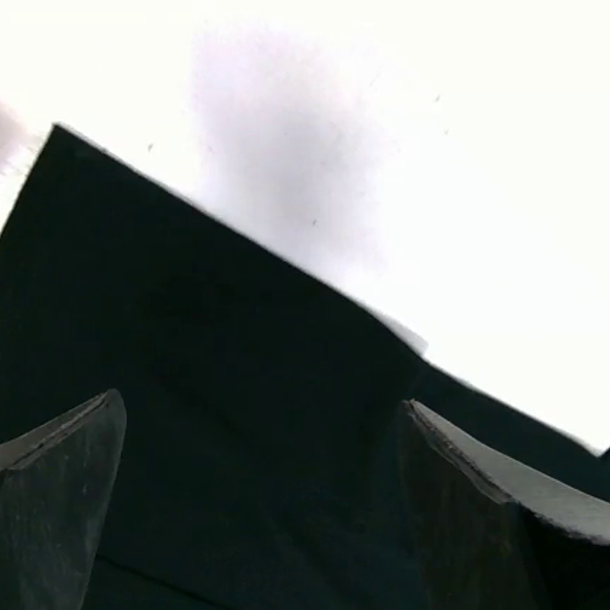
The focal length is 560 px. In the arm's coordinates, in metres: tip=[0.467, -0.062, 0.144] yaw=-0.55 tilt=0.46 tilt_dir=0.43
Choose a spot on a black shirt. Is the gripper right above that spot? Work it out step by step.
Black shirt: at (226, 428)
Going straight down, the gripper lands at: (197, 249)
Offset right in the picture ≈ 0.009 m
Offset up in the picture ≈ -0.107 m
Picture right, in the arm's axes = (cos(yaw), sin(yaw)) = (cos(-0.55), sin(-0.55)) = (0.853, -0.523)
Picture up, in the arm's axes = (-sin(yaw), cos(yaw)) = (0.523, 0.853)
Move = offset right × picture right + offset up × picture up = 0.009 × (0.853, -0.523) + (-0.107) × (0.523, 0.853) = (-0.048, -0.096) m
Target = tip + move = (0.467, -0.062) + (-0.048, -0.096) = (0.419, -0.158) m
Length of the move = √((-0.048)² + (-0.096)²) = 0.107 m
Lined up (within 0.02 m)? 0.107 ≥ 0.02, so no
